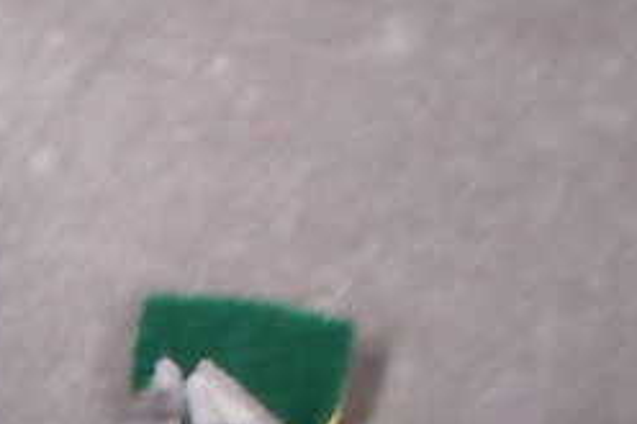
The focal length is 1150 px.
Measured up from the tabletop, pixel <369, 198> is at 0.0 inches.
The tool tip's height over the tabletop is 8.4 inches.
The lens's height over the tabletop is 13.0 inches.
